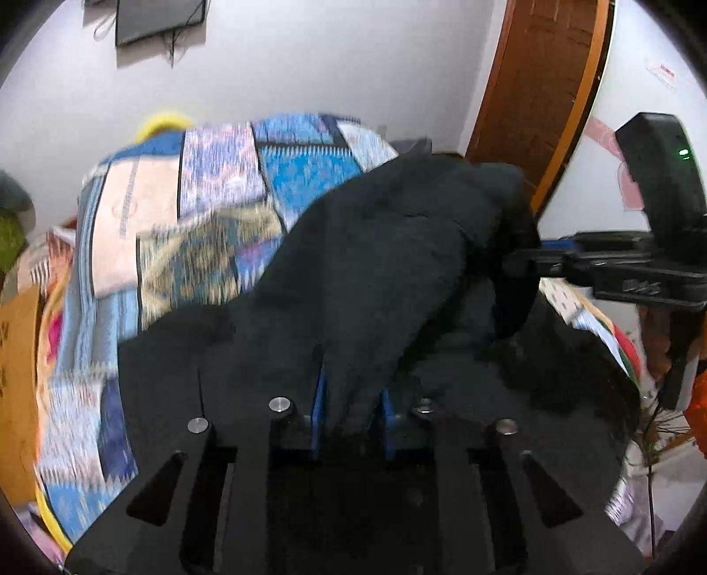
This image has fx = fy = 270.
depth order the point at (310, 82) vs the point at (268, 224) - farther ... point at (310, 82)
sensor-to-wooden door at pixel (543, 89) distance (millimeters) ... 1107
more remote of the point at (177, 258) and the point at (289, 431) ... point at (177, 258)
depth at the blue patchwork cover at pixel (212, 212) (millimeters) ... 382
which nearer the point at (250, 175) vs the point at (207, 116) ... point at (250, 175)
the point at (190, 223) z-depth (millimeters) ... 377
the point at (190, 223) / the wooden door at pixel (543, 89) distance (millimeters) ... 2078
